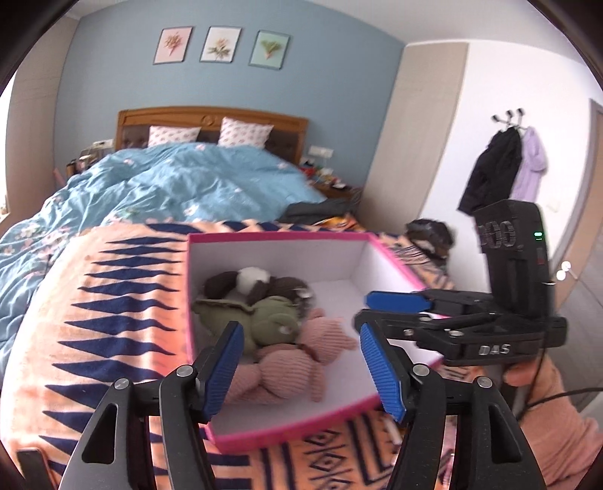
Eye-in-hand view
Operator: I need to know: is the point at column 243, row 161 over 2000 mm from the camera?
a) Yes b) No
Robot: b
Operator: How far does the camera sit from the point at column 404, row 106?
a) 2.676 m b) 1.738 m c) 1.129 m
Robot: b
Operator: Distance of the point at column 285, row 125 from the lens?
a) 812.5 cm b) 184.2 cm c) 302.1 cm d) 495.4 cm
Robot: b
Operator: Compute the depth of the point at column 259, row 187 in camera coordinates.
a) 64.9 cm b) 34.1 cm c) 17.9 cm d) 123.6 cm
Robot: d
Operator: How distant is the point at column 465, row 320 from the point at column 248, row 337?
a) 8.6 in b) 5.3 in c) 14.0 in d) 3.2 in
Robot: a
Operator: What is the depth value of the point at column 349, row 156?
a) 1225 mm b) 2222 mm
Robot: b
